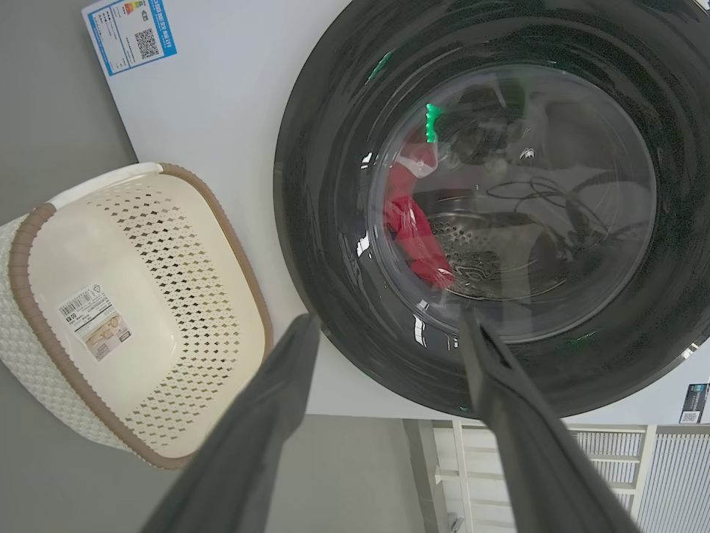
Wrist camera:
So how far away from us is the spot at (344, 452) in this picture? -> Somewhere near 98.7 centimeters.
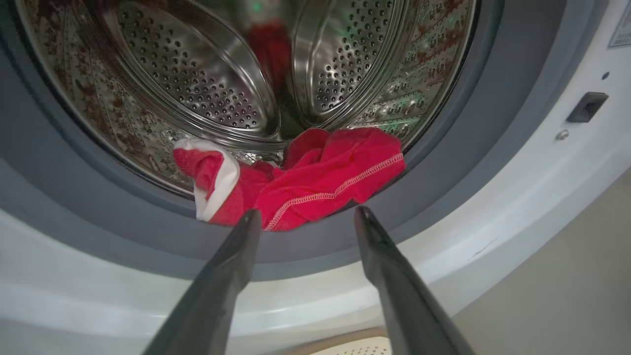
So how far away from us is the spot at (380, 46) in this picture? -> Somewhere near 41.7 centimeters.
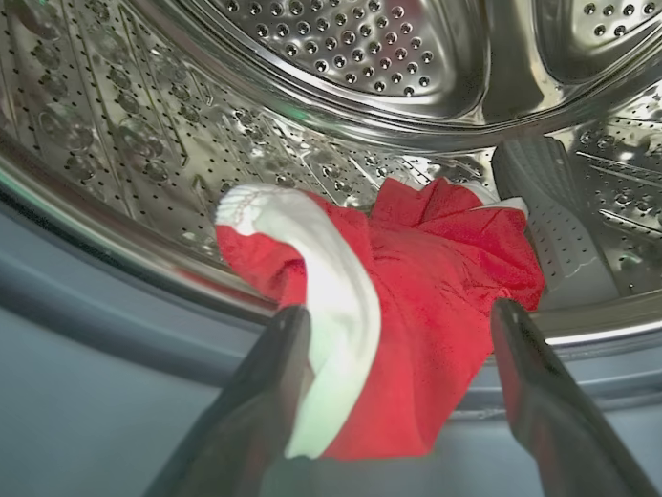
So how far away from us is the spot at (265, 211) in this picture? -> Somewhere near 13.4 centimeters.
